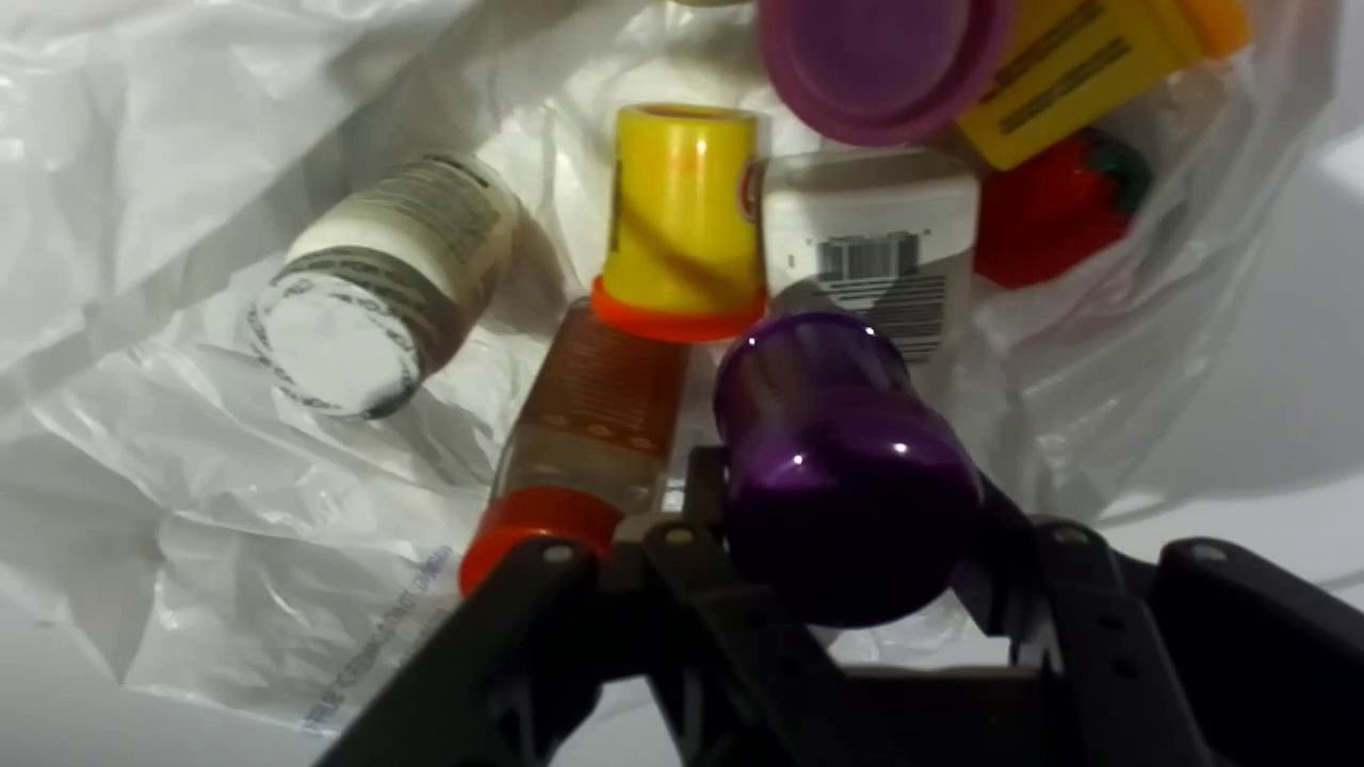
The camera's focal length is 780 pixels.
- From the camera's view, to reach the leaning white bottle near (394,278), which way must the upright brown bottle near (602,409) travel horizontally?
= left
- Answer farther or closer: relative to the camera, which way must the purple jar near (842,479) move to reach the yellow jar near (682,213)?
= farther
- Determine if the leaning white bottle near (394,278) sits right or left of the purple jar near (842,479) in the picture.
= left
